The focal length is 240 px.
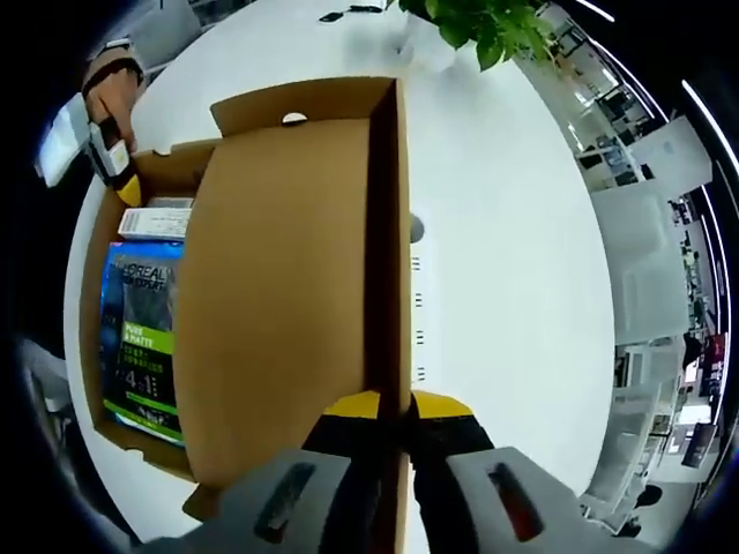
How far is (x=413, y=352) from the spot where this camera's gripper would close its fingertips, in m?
0.14

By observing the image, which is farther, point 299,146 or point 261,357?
point 299,146

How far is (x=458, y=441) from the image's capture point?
65mm

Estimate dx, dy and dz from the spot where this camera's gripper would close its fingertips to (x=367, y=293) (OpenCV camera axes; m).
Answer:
(-0.021, -0.049, 0.006)

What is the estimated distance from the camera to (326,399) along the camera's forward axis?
0.12 meters

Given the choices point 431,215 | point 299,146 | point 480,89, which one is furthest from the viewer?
point 480,89

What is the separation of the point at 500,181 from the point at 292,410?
0.42 meters

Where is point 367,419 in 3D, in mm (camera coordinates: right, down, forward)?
(-6, 50, 80)

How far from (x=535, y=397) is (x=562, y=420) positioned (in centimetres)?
12.5

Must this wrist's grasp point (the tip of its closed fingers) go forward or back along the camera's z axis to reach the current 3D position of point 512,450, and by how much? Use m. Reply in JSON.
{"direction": "back", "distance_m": 0.072}

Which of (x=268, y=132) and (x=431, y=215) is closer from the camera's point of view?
(x=268, y=132)

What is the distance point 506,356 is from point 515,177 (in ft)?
1.03

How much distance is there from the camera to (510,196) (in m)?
0.36

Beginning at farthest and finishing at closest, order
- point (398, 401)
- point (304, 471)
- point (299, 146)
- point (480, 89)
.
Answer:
1. point (480, 89)
2. point (299, 146)
3. point (398, 401)
4. point (304, 471)

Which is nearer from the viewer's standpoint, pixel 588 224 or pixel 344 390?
pixel 344 390

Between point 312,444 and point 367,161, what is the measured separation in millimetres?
162

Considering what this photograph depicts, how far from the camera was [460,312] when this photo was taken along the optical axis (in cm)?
28.5

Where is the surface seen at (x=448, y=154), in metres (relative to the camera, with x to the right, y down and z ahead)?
(0.098, -0.199, 0.336)

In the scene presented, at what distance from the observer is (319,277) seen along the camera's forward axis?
133 mm

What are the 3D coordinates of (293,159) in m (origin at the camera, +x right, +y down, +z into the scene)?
(-0.065, -0.087, 0.150)

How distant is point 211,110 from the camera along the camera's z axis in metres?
0.13

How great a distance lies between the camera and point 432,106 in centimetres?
35.6

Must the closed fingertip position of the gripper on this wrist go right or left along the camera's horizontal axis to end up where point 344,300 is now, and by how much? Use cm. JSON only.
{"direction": "left", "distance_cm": 3.3}

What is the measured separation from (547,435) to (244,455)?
0.45m

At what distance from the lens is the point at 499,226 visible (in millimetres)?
334

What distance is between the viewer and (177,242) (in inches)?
6.40

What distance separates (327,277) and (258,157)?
114 millimetres
